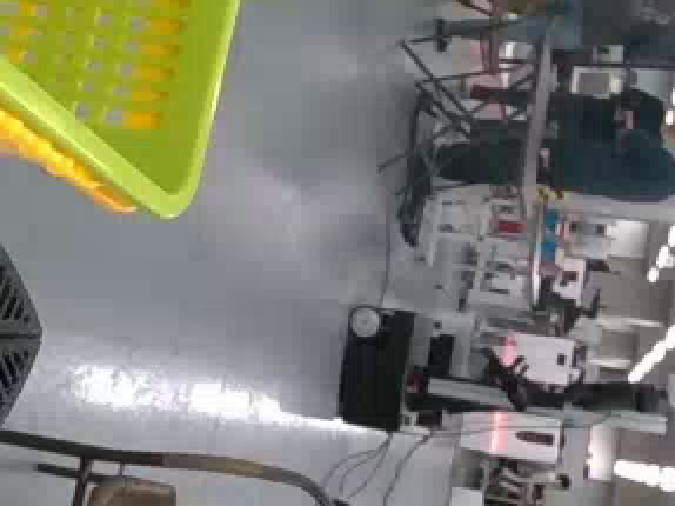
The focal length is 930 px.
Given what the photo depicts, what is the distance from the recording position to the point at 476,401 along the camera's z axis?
4479 mm

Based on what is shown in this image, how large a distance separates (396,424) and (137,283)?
2288 millimetres

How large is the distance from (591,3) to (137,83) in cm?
536.9

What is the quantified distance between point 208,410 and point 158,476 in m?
0.36

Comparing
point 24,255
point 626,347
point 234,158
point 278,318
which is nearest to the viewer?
point 24,255

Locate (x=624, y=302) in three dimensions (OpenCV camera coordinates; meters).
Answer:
(2.919, 0.515, 9.523)

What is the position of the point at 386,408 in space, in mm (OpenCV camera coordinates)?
(234, 746, 4402)

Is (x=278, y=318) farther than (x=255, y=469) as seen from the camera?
Yes

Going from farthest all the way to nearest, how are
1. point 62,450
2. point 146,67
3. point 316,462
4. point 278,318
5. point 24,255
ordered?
point 316,462 > point 278,318 > point 24,255 > point 62,450 > point 146,67

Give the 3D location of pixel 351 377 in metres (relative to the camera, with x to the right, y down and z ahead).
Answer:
(0.066, 0.607, 4.461)

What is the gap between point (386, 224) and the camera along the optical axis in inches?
198.74

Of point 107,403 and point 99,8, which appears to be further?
point 107,403

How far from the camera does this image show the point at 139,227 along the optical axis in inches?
92.58

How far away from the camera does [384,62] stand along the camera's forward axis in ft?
15.05

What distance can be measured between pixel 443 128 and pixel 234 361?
3.02 meters

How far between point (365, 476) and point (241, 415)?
88.26 inches

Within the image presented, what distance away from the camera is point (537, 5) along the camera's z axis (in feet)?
18.18

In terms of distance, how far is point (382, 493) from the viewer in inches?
229.22

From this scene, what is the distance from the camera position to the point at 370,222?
4.70m

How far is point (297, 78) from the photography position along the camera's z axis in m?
3.40

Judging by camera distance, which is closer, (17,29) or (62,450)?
(17,29)

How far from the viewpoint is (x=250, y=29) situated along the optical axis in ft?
9.62

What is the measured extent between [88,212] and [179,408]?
82.1 centimetres
